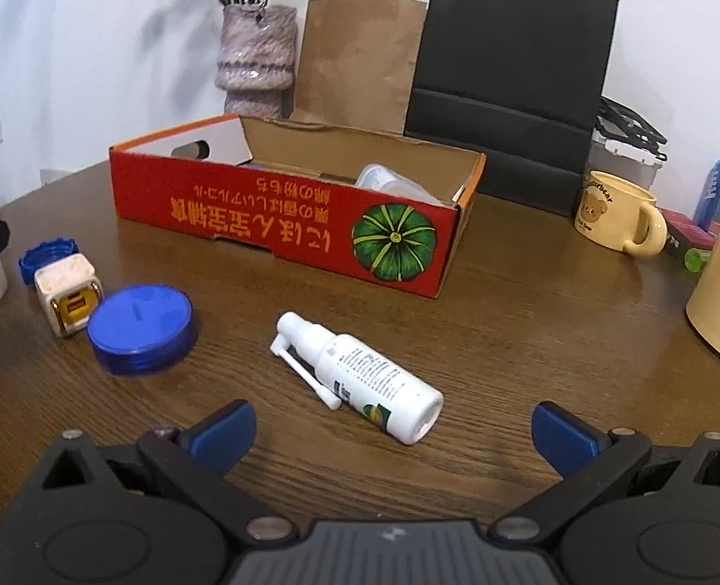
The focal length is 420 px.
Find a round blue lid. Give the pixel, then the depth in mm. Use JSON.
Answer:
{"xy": [141, 329], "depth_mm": 212}

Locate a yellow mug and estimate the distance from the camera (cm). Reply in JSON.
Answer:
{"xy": [619, 221], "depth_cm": 43.7}

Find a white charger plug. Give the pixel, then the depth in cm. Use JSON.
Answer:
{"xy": [69, 301], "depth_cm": 21.5}

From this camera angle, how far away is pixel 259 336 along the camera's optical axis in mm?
249

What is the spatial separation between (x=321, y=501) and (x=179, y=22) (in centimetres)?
93.9

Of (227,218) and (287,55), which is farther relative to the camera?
(287,55)

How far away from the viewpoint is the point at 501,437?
0.198 m

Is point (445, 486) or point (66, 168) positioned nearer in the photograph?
point (445, 486)

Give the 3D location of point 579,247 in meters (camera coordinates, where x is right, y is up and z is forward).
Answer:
(0.255, 0.055, 0.445)

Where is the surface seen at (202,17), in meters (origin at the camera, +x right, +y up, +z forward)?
(-0.336, 0.562, 0.689)

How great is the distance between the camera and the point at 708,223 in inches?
20.11

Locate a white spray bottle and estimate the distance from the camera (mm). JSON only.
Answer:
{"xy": [360, 377], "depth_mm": 190}

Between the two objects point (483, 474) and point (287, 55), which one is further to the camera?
point (287, 55)

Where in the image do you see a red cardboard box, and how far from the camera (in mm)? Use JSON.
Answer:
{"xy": [281, 229], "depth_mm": 318}

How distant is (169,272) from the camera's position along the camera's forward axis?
300mm

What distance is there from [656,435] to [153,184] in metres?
0.431

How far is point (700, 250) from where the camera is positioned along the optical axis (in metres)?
0.442

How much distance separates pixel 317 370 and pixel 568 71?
0.502 metres

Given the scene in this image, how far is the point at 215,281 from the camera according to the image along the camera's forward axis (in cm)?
29.6

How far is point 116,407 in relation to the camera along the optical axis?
0.610ft

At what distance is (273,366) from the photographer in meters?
0.229

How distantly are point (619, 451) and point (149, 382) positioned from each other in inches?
8.42
